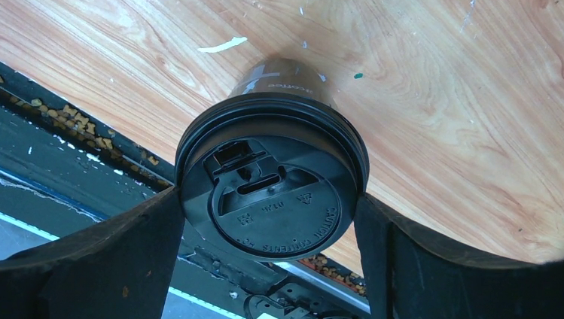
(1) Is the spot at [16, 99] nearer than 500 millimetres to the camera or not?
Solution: yes
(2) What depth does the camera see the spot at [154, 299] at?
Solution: 113 millimetres
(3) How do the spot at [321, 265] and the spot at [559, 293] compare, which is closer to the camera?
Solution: the spot at [559, 293]
